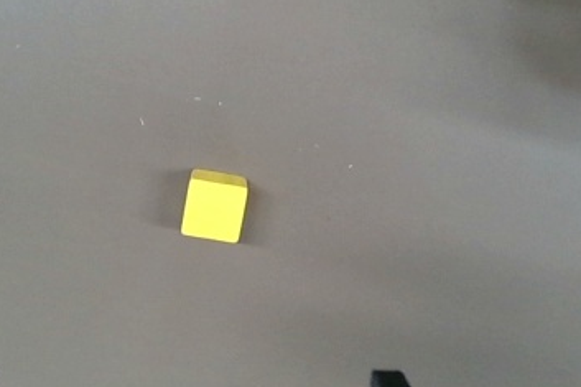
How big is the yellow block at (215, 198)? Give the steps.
Real size: about 5.8 cm
Opposite edges: (209, 239), (220, 172)
Size in pixels = sqrt((220 - 209)^2 + (239 - 172)^2) = 68 px
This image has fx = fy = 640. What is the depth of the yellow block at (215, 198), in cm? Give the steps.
Distance from the camera = focal length * real size / size in pixels = 640 * 5.8 / 68 = 54.6 cm
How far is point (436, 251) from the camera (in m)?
0.590
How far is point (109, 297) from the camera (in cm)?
60.2
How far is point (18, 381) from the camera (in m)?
0.618
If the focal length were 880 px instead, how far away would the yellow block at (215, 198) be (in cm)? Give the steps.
Distance from the camera = focal length * real size / size in pixels = 880 * 5.8 / 68 = 75.1 cm
